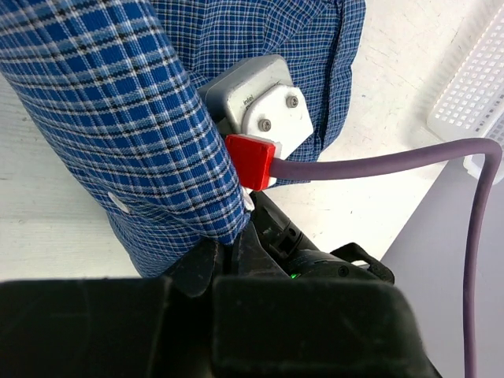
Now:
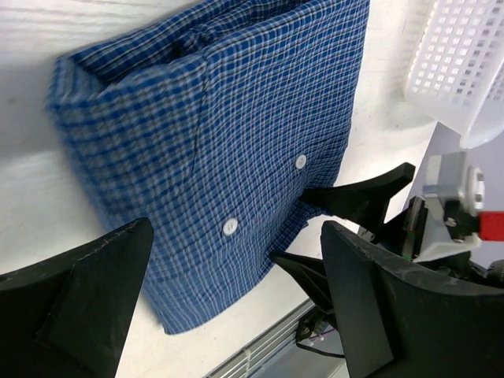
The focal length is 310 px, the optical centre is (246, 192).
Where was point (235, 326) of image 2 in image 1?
hidden
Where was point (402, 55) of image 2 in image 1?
[434, 85]
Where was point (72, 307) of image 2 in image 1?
on the gripper
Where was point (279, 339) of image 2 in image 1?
hidden
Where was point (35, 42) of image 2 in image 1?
out of view
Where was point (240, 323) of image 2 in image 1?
hidden
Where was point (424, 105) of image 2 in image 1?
[441, 129]
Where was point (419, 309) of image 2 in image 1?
on the gripper
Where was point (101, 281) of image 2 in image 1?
on the gripper
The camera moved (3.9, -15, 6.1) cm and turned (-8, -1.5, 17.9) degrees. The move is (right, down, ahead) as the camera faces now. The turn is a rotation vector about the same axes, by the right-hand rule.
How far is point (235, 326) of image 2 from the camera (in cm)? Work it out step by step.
In image 1: hidden, so can't triangulate
Depth by eye ~ 41.3 cm
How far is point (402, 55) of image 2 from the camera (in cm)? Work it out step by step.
In image 1: (434, 85)
Lens distortion: small
Without the rotation = (434, 85) rotated by (8, 1.5, -17.9) degrees = (407, -28)
Disparity in y = -28 - 55 = -83 px
Pixels from centre = -28 - 192 = -220 px
Depth = (focal length * move down - pixels from centre * move ahead) / disparity = (310 * (-15) - (-220) * 6.1) / (-83) = (-4650 - (-1342)) / (-83) = -3308 / (-83) = 39.9 cm
